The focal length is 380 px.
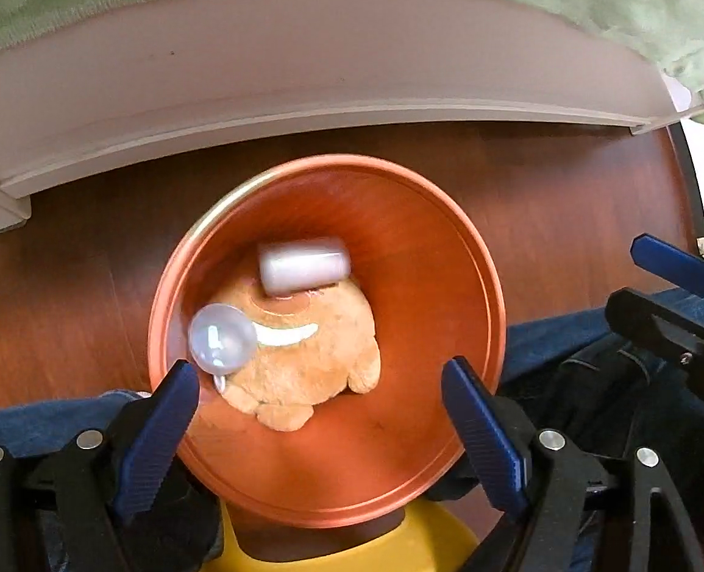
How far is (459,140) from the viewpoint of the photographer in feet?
1.984

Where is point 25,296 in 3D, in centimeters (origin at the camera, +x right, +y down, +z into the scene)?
(-40.2, 1.9, 33.3)

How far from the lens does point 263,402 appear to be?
14.13 inches

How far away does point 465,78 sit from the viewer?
14.86 inches

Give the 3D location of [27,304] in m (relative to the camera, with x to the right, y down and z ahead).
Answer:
(-0.399, 0.029, 0.334)

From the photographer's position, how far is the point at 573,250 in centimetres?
73.7

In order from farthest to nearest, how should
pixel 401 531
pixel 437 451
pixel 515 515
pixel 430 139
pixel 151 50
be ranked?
pixel 430 139, pixel 401 531, pixel 437 451, pixel 151 50, pixel 515 515

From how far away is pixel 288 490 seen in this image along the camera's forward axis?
0.224 meters

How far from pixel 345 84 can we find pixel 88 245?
0.353 metres

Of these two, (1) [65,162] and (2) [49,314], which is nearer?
(1) [65,162]

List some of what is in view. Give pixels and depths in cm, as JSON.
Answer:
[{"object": "blurred white cylinder", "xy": [302, 265], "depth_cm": 34.1}, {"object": "tan plush toy", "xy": [312, 373], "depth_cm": 35.7}, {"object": "orange round bin", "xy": [477, 263], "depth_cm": 26.7}]

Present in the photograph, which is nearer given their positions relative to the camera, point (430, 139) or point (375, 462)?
point (375, 462)

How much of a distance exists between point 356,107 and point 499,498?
42.4 centimetres

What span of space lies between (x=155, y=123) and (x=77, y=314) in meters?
0.253

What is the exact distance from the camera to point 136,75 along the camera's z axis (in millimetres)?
201

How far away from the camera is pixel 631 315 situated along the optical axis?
0.375ft

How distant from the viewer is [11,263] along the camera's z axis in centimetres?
32.4

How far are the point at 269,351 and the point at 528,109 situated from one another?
0.579 meters
